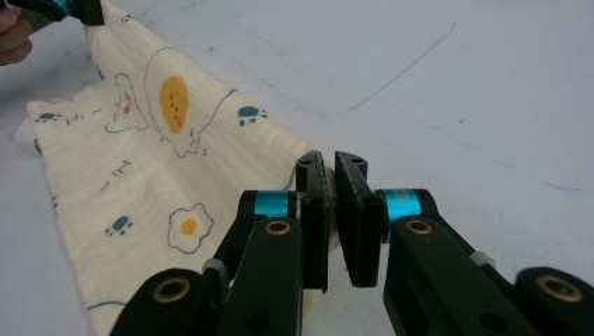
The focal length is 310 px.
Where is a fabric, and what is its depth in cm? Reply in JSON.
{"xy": [160, 143], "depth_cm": 21.8}
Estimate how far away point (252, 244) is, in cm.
6.4
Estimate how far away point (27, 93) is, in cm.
32.5
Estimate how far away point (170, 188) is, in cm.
19.3
